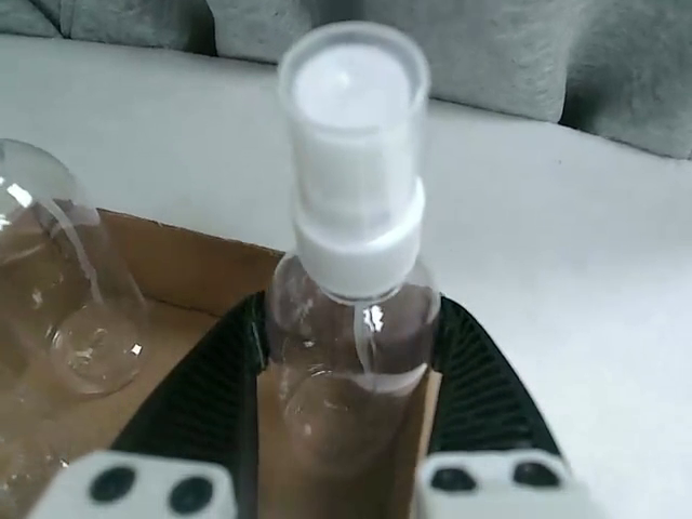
Checking: how far is the surface at 531,230 from my camera right now? Answer: 10.6 inches
Tell me the distance between the camera and the surface at 624,434. Answer: 7.8 inches
Estimate how far from the lens the surface at 550,276 is. Answer: 9.8 inches
Report the depth value at the surface at 97,88. Answer: 12.4 inches
which is nearer, the surface at 24,125 or the surface at 267,258 Answer: the surface at 267,258
Can you estimate how far the surface at 267,258 is from the surface at 24,125? Answer: 8.2 inches
Give me the depth of the surface at 127,390. Answer: 7.6 inches
